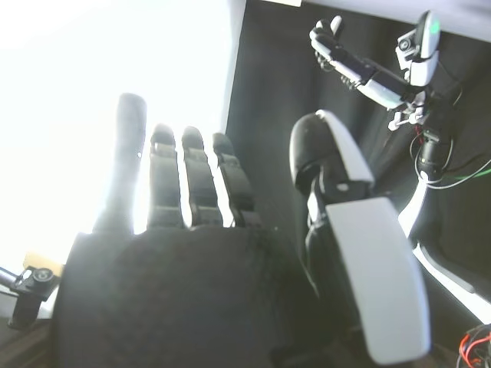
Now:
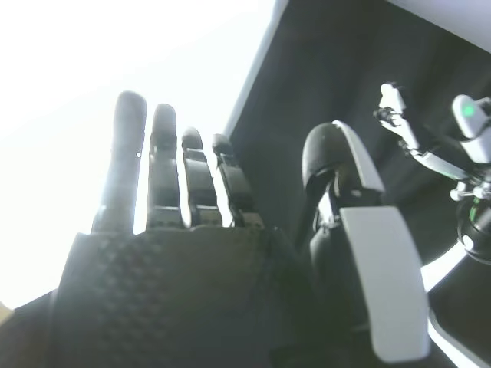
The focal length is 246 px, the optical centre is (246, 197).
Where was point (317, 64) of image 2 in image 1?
[283, 64]
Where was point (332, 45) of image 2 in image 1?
[293, 46]
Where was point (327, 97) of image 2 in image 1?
[300, 89]
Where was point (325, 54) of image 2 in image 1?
[289, 54]
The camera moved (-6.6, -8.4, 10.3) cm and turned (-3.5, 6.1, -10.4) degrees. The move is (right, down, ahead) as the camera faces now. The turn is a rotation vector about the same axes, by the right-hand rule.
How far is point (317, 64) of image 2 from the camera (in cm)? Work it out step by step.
Same point in image 1: (283, 64)
Lens distortion: small
Without the rotation = (283, 64) rotated by (3.5, -6.1, 10.4) degrees = (283, 53)
Shift in x = 283 - 317 = -34 px
Pixels from centre = 283 - 246 = 37 px
Depth = (focal length * move right - pixels from centre * move ahead) / shift = (246 * (-6.6) - 37 * 10.3) / (-34) = (-1623.6 - 381.1) / (-34) = -2004.7 / (-34) = 59.0 cm
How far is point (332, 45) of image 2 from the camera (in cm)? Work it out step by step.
Same point in image 1: (293, 46)
Lens distortion: too large to triangulate
Depth by eye: about 57.5 cm
